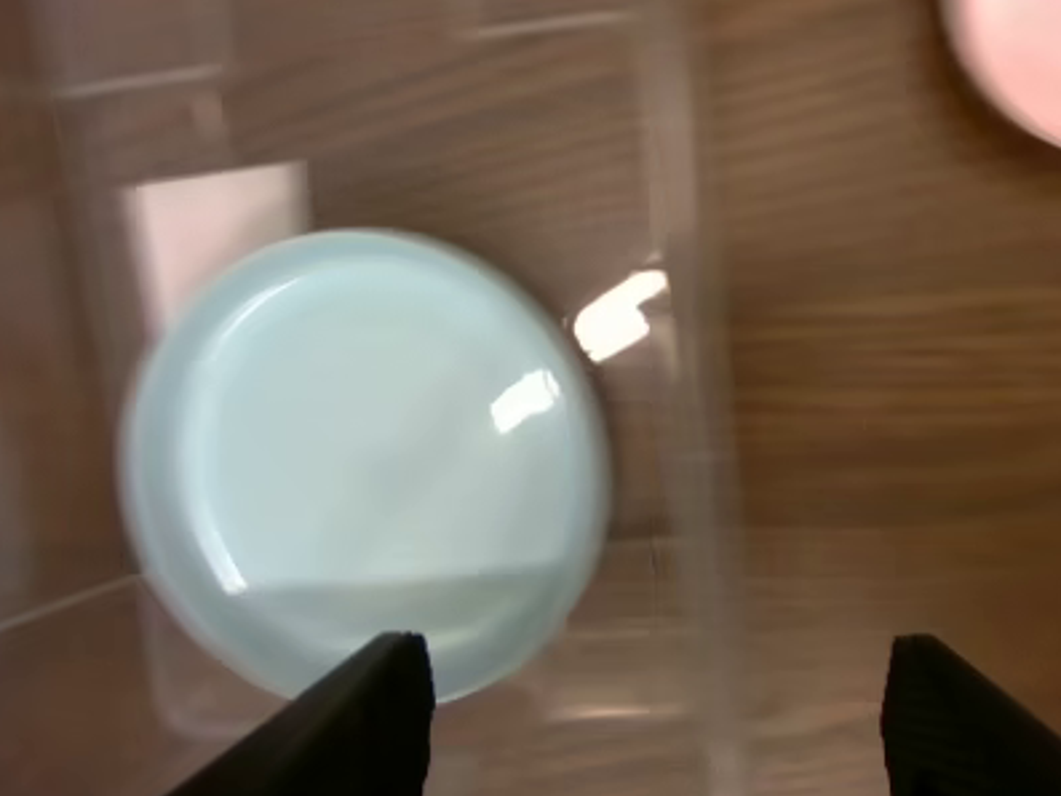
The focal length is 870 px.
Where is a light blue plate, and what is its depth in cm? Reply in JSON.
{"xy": [367, 447], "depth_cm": 34.4}
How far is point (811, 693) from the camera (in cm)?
35.7
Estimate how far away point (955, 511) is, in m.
0.341
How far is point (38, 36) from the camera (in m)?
0.360
